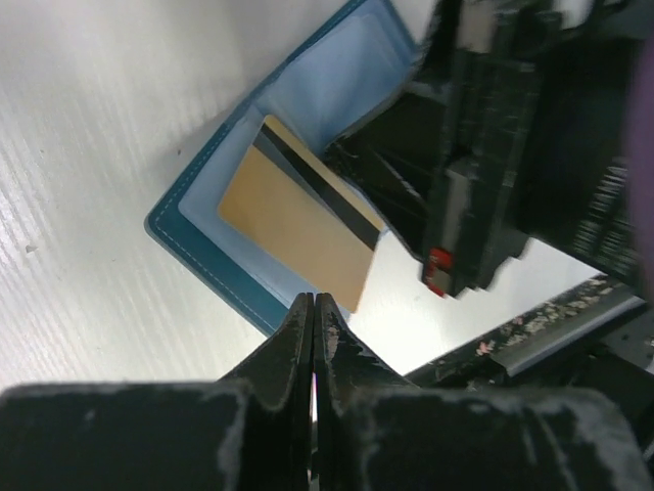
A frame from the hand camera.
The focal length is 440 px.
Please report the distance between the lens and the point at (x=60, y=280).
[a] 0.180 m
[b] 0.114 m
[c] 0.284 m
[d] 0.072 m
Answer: a
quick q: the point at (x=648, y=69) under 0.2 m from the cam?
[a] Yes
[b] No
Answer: a
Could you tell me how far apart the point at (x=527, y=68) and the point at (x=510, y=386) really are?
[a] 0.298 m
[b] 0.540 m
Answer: a
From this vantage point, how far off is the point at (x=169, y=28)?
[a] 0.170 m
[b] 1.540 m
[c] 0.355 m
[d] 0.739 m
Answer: a
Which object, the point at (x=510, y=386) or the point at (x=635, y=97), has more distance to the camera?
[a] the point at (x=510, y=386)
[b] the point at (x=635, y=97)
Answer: a
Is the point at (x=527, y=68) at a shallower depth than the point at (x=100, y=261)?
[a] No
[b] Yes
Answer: b
